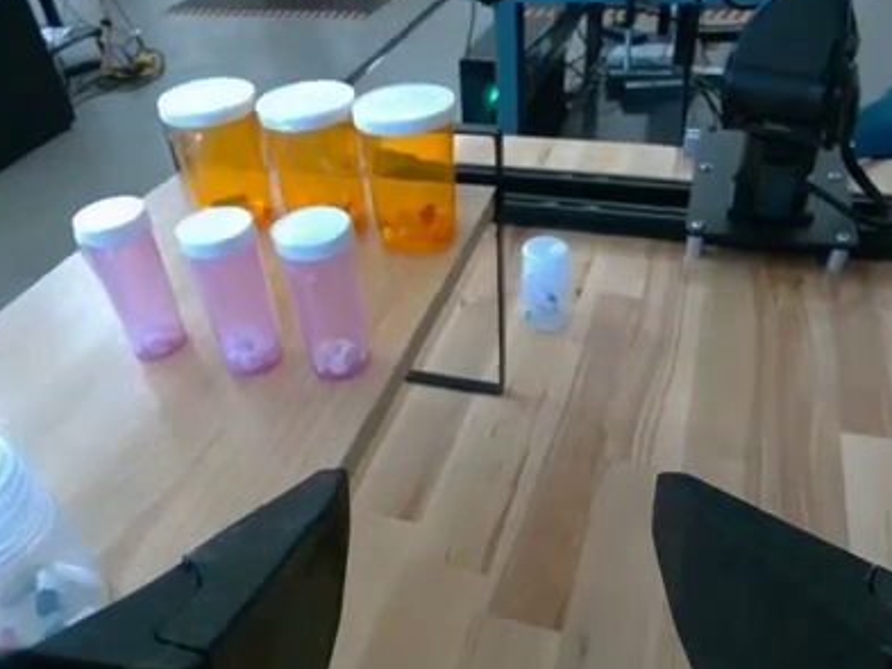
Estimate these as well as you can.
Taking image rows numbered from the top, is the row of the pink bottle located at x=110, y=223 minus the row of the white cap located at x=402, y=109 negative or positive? positive
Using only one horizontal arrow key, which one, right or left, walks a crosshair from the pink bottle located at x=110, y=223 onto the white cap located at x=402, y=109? right
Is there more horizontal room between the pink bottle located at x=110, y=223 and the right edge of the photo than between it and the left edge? yes
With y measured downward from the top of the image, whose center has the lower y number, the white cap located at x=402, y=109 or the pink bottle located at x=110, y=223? the white cap
